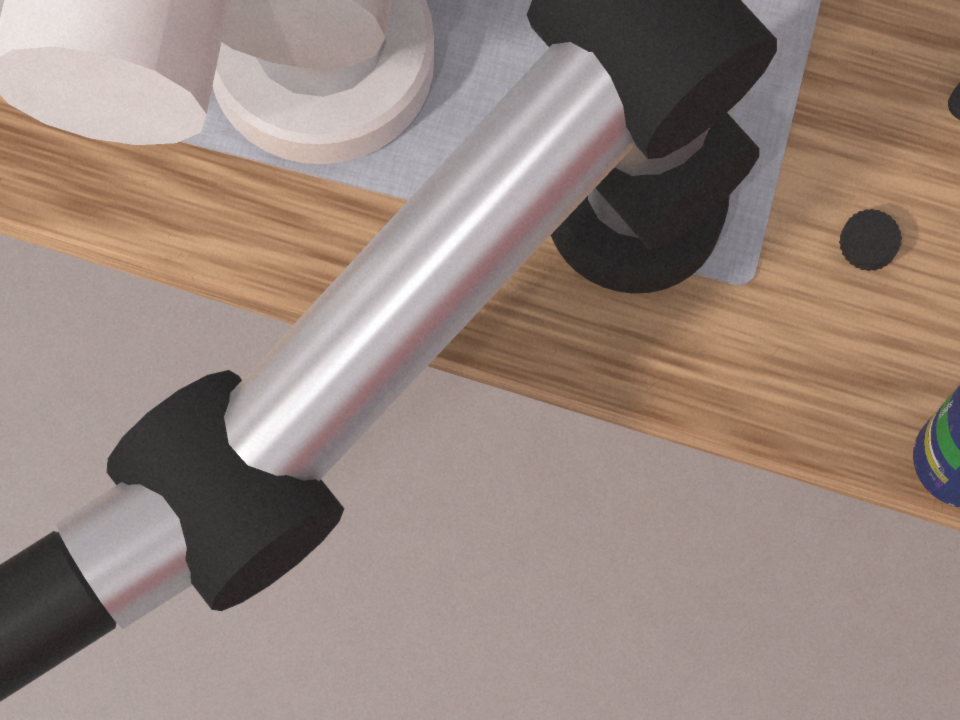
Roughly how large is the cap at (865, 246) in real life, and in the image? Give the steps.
Physical size ≈ 3.4 cm
Opposite edges: (855, 265), (886, 214)
Apparent size = √((886 - 855)² + (265 - 214)²) = 60 px
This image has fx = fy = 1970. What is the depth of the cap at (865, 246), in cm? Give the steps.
Distance = focal length · physical size / apparent size = 1970 · 3.4 / 60 = 111.6 cm
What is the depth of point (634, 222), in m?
0.963
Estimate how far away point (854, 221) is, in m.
1.064
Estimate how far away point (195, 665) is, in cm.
179.7
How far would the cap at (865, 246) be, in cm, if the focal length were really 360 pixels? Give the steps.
Distance = focal length · physical size / apparent size = 360 · 3.4 / 60 = 20.4 cm
